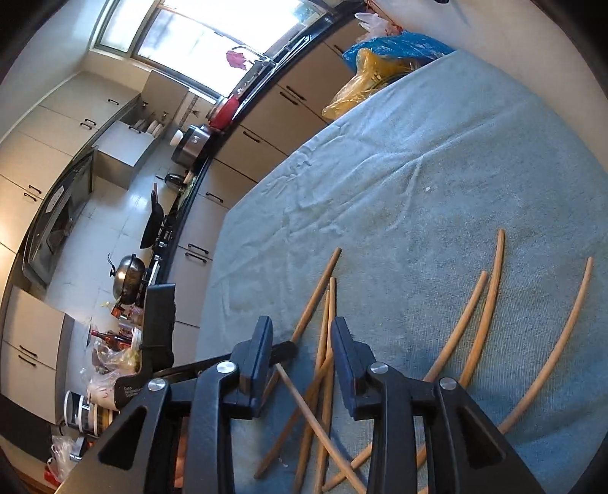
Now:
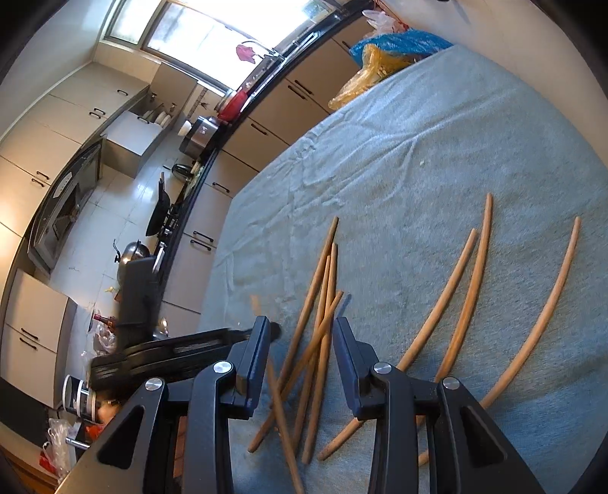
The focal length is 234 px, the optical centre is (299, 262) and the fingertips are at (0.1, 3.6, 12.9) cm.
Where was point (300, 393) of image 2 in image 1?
[303, 428]
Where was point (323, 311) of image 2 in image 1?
[325, 351]
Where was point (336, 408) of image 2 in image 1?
[340, 445]
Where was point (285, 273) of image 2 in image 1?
[282, 304]
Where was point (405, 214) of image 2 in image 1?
[410, 248]
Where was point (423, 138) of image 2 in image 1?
[429, 159]
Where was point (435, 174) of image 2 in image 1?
[442, 203]
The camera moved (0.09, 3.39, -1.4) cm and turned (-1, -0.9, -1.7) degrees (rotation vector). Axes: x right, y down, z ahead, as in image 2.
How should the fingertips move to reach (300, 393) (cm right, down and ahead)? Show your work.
Match in image 1: (303, 428)
Lens distortion: too large to triangulate
Estimated depth ≈ 21.5 cm
Right of the camera ≈ 0.1 cm
Down from the camera ≈ 13.5 cm
From the fingertips = (right, down, depth) − fingertips = (0.1, 13.5, 21.5) − (0.1, 3.6, 12.9) = (0.0, 9.9, 8.6) cm
Is that point where the fingertips would close? no
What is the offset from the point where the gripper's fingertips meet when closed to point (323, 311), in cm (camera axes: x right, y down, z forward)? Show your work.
Match in image 1: (325, 351)
Lens distortion: too large to triangulate
Estimated depth ≈ 23.8 cm
Right of the camera ≈ 2.6 cm
Down from the camera ≈ 5.1 cm
From the fingertips = (right, down, depth) − fingertips = (2.6, 5.1, 23.8) − (0.1, 3.6, 12.9) = (2.5, 1.5, 10.9) cm
Is that point where the fingertips would close? no
